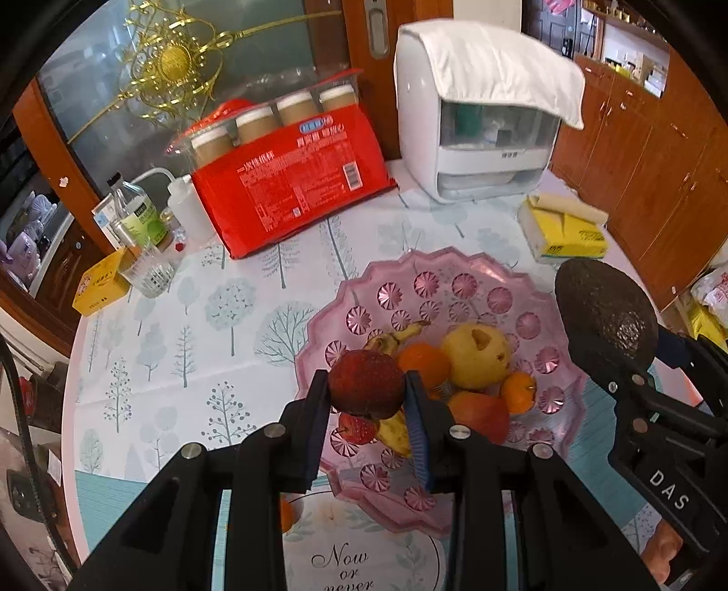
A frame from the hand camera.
distance from camera to the point at (216, 176)?
About 30.6cm.
How much farther from the viewer is the yellow tissue pack near (564, 232) than the yellow pear near (477, 355)?
About 7.5cm.
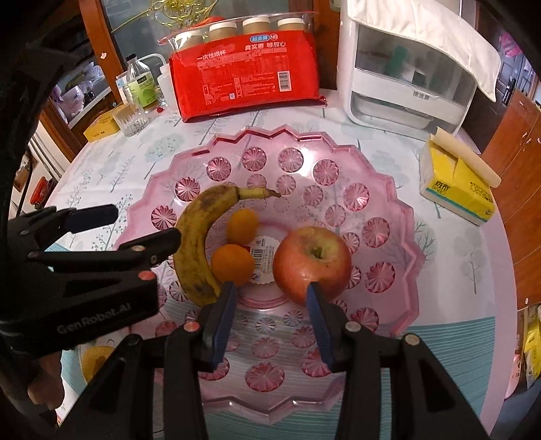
distance from camera to the red apple near (312, 264)?
About 14.4cm.
How much farther from the viewer is the point at (207, 80) than the spotted banana near (192, 244)?
About 11.3cm.
